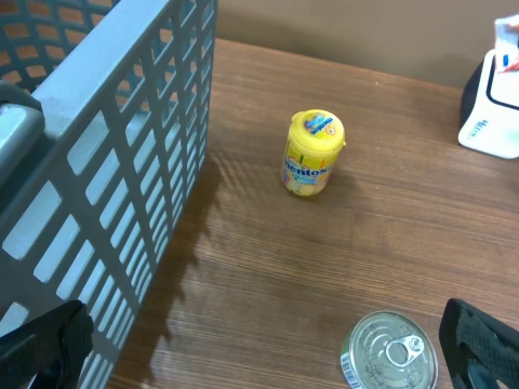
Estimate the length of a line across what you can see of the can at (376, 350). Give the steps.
Actual size ≈ 7.8 cm
Opposite edges: (342, 350), (434, 350)
Apparent size = 434 − 342 = 92 px
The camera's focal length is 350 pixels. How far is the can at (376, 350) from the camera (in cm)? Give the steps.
Distance = focal length × actual size / apparent size = 350 × 7.8 / 92 = 29.7 cm
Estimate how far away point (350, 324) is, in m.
0.34
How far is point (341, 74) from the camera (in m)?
0.55
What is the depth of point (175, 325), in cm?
32.2
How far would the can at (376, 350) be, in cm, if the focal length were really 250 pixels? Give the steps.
Distance = focal length × actual size / apparent size = 250 × 7.8 / 92 = 21.2 cm
